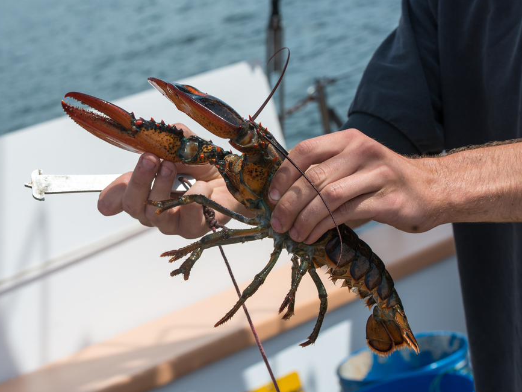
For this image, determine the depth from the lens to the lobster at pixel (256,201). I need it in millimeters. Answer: 590
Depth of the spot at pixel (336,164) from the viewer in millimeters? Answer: 479
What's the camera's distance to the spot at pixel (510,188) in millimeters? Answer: 487
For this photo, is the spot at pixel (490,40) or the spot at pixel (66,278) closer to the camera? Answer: spot at pixel (490,40)
